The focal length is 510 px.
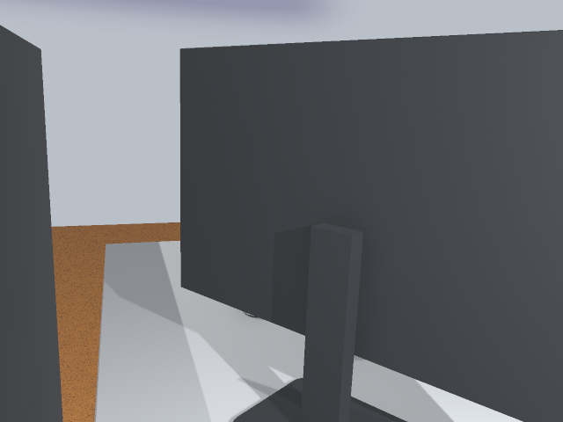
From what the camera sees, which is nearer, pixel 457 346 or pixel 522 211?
pixel 522 211

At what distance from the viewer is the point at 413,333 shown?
553mm

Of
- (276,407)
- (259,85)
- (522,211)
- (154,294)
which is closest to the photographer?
(522,211)

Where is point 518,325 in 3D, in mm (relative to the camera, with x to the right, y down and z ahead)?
(225, 109, 481)

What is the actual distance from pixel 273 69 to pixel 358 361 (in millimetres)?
501

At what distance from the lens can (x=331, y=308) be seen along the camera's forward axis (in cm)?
58.6

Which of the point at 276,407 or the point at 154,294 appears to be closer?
the point at 276,407

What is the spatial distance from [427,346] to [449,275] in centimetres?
8.5

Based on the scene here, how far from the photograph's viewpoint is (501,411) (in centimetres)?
50.3

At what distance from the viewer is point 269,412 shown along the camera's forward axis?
68.2 centimetres

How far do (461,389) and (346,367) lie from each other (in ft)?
0.428

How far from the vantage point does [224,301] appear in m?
0.742

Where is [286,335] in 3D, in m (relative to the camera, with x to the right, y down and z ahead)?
(0.009, 0.229, 0.931)

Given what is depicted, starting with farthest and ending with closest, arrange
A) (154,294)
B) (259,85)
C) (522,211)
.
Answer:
(154,294), (259,85), (522,211)

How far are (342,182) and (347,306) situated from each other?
14.1 centimetres

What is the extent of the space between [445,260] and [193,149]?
0.393 metres

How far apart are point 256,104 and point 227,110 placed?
53mm

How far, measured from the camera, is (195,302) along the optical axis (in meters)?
1.061

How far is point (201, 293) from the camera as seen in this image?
772 millimetres

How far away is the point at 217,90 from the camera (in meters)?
0.690

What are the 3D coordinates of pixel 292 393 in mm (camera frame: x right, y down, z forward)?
(16, 263, 729)

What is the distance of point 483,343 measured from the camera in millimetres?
505
